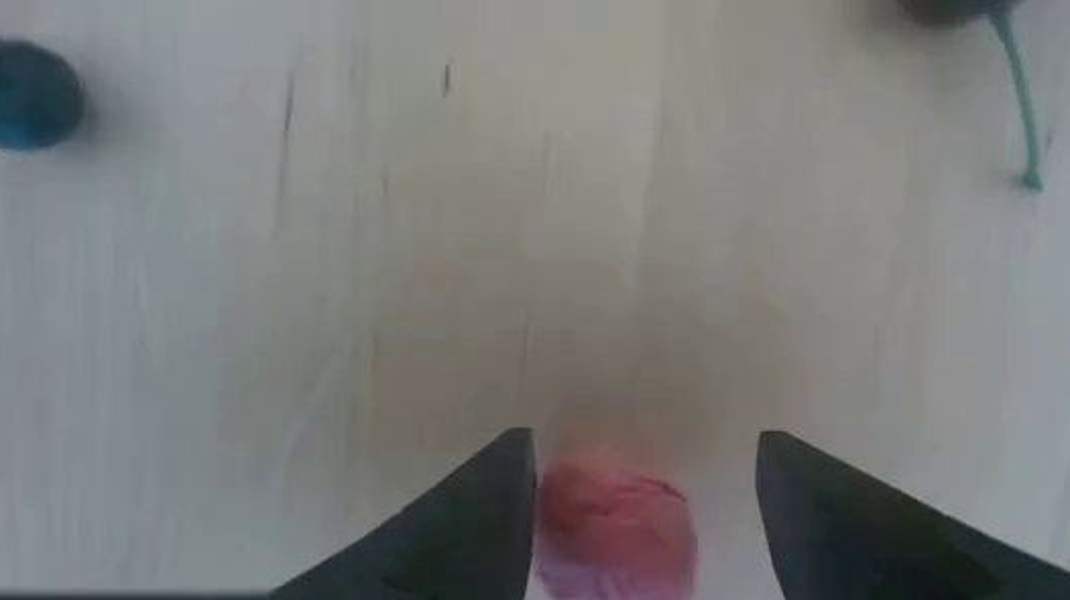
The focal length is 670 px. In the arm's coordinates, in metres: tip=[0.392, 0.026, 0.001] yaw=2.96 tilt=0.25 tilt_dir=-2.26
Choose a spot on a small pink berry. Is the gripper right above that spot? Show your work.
Small pink berry: pixel (617, 537)
Spot straight below the gripper: (641, 479)
Error right in the picture ≈ -0.006 m
Error up in the picture ≈ -0.006 m
Picture right, in the arm's axes = (cos(yaw), sin(yaw)) = (cos(2.96), sin(2.96)) = (-0.984, 0.181)
Picture up, in the arm's axes = (-sin(yaw), cos(yaw)) = (-0.181, -0.984)
Move = error right × picture right + error up × picture up = -0.006 × (-0.984, 0.181) + (-0.006) × (-0.181, -0.984) = (0.007, 0.005) m
New position = tip + move = (0.392, 0.026) + (0.007, 0.005) = (0.399, 0.031) m
Length of the move = √(0.007² + 0.005²) = 0.009 m
Lined up (within 0.02 m)? 0.009 < 0.02, so yes
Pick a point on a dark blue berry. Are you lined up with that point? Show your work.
Dark blue berry: pixel (13, 98)
Spot straight below the gripper: (641, 479)
Error right in the picture ≈ -0.086 m
Error up in the picture ≈ 0.055 m
Picture right, in the arm's axes = (cos(yaw), sin(yaw)) = (cos(2.96), sin(2.96)) = (-0.984, 0.181)
Picture up, in the arm's axes = (-sin(yaw), cos(yaw)) = (-0.181, -0.984)
Move = error right × picture right + error up × picture up = -0.086 × (-0.984, 0.181) + 0.055 × (-0.181, -0.984) = (0.075, -0.070) m
New position = tip + move = (0.392, 0.026) + (0.075, -0.070) = (0.467, -0.044) m
Length of the move = √(0.075² + (-0.070)²) = 0.103 m
Lined up (within 0.02 m)? 0.103 ≥ 0.02, so no
